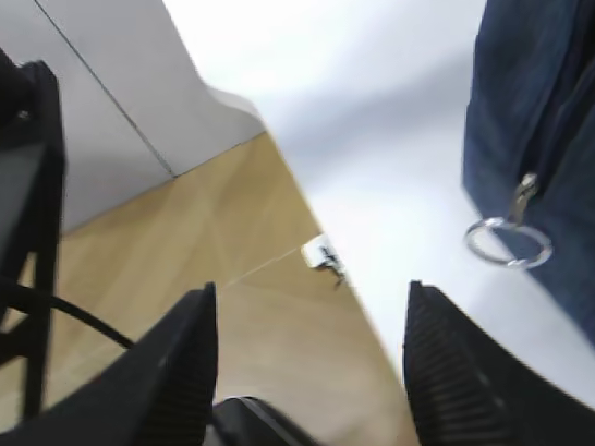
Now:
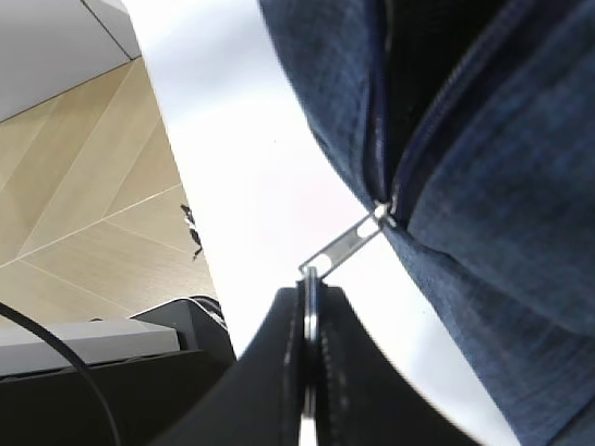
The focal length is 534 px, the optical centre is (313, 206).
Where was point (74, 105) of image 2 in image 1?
[122, 220]
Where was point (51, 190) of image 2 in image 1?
[100, 300]
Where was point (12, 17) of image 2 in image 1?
[73, 144]
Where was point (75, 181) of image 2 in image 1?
[123, 290]
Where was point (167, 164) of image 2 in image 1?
[211, 268]
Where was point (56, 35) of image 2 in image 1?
[110, 157]
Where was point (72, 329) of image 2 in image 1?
hidden
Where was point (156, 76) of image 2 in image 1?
[285, 152]
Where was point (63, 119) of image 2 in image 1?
[112, 233]
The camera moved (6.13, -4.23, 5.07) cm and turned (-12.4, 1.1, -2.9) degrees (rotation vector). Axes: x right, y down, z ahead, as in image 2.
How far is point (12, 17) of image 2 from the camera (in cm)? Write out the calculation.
Match in image 1: (73, 144)
Lens distortion: small
Without the rotation = (73, 144) rotated by (12.4, -1.1, 2.9) degrees = (54, 7)
Shift in x = 54 − 12 = 42 px
Pixels from centre = 54 − 313 = -259 px
Depth = (focal length × move right − pixels from centre × move ahead) / shift = (534 × 6.13 − (-259) × 5.07) / 42 = (3273.42 − (-1313.13)) / 42 = 4586.55 / 42 = 109.2 cm
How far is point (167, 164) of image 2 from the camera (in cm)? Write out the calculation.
Match in image 1: (211, 268)
Lens distortion: small
Without the rotation = (211, 268) rotated by (12.4, -1.1, 2.9) degrees = (200, 146)
Shift in x = 200 − 167 = 33 px
Pixels from centre = 200 − 313 = -113 px
Depth = (focal length × move right − pixels from centre × move ahead) / shift = (534 × 6.13 − (-113) × 5.07) / 33 = (3273.42 − (-572.91)) / 33 = 3846.33 / 33 = 116.6 cm
